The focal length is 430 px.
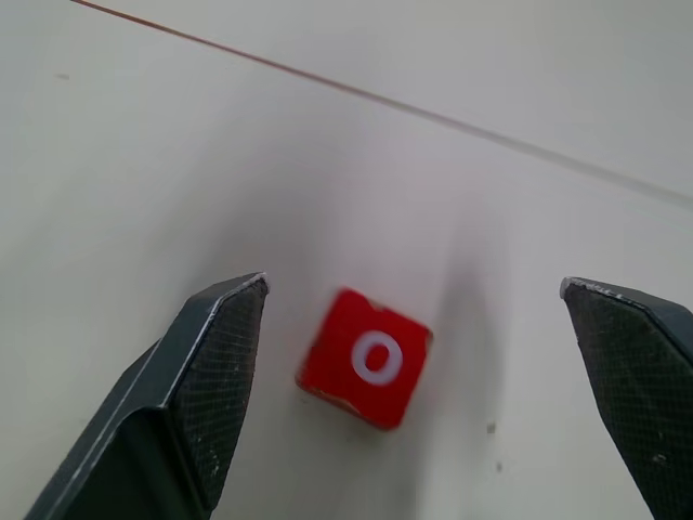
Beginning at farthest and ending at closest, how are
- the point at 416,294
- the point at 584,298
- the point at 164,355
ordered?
the point at 416,294, the point at 584,298, the point at 164,355

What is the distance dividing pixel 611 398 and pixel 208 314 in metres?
0.07

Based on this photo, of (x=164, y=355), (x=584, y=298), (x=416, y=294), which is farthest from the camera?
(x=416, y=294)

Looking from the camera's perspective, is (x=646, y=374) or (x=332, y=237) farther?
(x=332, y=237)

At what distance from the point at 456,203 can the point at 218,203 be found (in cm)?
8.2

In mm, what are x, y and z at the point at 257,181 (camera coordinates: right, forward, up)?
(-28, 143, 26)

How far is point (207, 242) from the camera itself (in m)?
0.13

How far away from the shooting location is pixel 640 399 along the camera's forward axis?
0.07 meters

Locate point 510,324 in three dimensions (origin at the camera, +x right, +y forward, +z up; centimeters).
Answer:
(5.3, 13.3, -2.0)

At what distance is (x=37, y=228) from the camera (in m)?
0.12

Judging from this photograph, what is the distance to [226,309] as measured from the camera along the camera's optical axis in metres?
0.08

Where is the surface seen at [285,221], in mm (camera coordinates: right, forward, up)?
(-18, 137, 12)

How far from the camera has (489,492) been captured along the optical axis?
111 mm

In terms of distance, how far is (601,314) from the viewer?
0.272 feet

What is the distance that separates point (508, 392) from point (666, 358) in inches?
2.45

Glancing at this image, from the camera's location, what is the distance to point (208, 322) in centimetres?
7.0

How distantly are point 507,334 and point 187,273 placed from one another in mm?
98

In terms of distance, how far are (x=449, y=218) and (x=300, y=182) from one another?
0.174ft

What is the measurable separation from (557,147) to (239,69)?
0.13 metres

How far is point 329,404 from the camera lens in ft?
0.37

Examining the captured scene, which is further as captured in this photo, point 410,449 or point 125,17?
point 125,17

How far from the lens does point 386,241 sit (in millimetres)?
140
